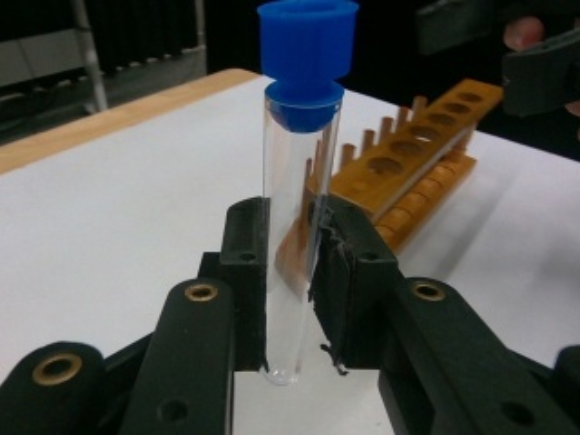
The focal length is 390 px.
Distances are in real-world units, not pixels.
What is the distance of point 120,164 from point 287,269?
1.117 feet

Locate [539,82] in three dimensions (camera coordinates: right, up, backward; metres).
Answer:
(0.089, 0.049, -0.150)

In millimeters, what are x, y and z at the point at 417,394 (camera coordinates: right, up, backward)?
(22, -31, -71)

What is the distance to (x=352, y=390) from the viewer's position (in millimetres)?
221

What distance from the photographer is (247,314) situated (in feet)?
0.268

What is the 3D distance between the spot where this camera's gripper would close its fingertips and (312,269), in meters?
0.025

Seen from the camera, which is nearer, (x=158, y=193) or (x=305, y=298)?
(x=305, y=298)

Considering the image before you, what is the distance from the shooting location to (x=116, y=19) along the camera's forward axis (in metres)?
2.041

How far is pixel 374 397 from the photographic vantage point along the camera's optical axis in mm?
219

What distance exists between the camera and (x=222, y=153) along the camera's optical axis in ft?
1.338

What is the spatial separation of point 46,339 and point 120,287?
54 millimetres

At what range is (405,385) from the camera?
7.4cm

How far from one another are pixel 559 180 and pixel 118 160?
44.1cm

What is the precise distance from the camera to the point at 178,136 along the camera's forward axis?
1.405 ft

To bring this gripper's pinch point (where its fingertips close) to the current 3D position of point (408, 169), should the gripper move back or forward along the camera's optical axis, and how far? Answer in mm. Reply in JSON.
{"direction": "forward", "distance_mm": 131}

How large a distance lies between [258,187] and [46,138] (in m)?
0.279

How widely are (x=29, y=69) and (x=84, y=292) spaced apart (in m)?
1.635

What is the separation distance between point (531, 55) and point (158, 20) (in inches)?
99.47

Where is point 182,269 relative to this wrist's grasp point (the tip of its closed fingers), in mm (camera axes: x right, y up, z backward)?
(-77, -30, -165)

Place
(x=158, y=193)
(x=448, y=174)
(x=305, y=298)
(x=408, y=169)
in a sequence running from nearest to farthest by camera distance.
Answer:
(x=305, y=298), (x=408, y=169), (x=158, y=193), (x=448, y=174)

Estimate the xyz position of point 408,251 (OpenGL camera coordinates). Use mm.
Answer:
(91, -26, -315)

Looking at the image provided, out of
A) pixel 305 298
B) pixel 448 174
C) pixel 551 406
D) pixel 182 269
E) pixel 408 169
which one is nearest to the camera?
pixel 551 406

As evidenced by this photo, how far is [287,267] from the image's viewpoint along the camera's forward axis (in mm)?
87

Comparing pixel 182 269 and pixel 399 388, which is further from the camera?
pixel 182 269

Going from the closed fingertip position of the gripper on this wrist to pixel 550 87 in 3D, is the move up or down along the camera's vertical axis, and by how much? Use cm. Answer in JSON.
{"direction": "up", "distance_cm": 5.5}

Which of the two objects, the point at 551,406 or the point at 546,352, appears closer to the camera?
the point at 551,406

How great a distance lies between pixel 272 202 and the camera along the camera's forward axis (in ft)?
0.253
